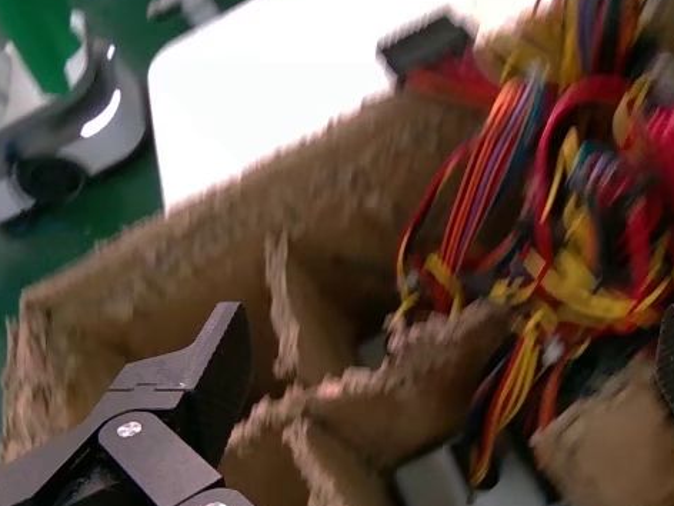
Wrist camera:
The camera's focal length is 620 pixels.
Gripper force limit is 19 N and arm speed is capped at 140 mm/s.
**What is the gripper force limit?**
19 N

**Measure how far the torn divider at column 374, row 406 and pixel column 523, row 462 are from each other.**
9.0 cm

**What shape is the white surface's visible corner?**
The white surface's corner is rounded.

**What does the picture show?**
A black gripper reaches over a torn cardboard box with compartments and bundles of colorful wires, with a white surface and a green floor behind it.

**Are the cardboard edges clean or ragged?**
Ragged and torn

